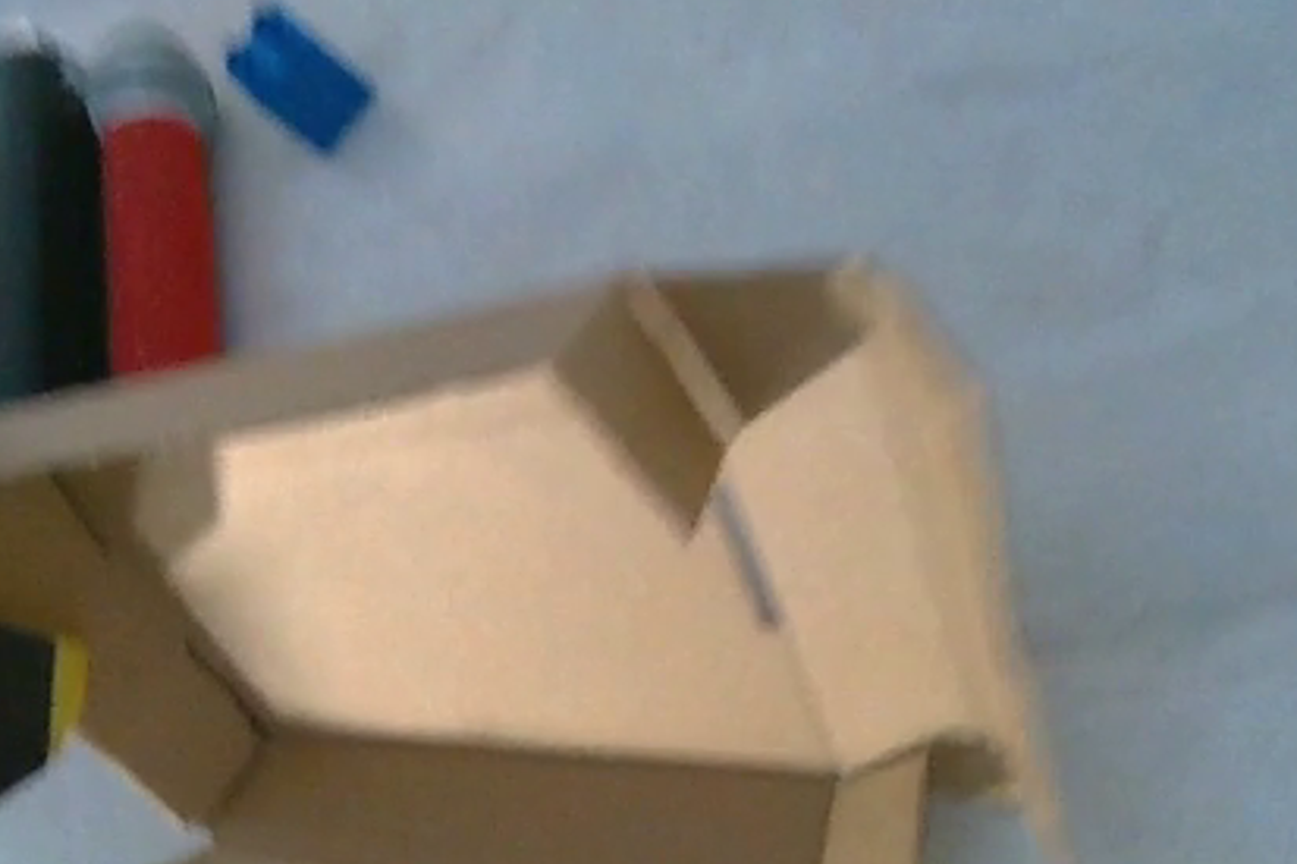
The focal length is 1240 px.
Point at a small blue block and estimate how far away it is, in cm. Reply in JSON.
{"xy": [296, 76], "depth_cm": 43.4}
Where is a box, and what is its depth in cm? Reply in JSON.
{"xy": [491, 765], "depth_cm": 34.5}
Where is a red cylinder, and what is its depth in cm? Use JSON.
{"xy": [152, 230], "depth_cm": 45.4}
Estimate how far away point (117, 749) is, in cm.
35.9
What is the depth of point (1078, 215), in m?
0.30
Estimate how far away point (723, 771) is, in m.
0.31
